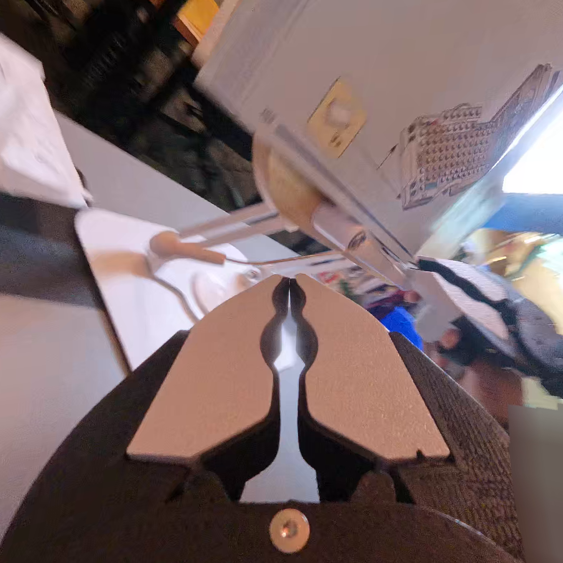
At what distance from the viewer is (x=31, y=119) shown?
0.224 m

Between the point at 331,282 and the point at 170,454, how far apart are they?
62.8 centimetres

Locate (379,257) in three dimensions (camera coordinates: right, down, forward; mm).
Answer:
(61, -14, 204)

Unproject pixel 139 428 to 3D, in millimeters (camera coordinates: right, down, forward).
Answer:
(-28, 30, 68)

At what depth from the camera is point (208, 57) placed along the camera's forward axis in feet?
0.288

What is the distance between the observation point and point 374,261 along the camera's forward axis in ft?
0.674

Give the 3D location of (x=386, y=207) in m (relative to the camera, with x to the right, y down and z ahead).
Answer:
(0.052, -0.035, 0.165)

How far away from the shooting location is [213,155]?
2.355 metres

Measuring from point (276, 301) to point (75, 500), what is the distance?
0.070 m

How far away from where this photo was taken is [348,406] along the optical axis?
72 mm

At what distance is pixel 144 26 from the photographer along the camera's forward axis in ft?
3.298

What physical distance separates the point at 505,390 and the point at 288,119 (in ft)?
0.967

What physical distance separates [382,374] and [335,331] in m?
0.019

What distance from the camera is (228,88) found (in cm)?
9.4

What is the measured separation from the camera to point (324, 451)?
6.8 centimetres

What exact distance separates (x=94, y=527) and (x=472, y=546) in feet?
0.188

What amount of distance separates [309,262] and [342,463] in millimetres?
350

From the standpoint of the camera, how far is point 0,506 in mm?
130
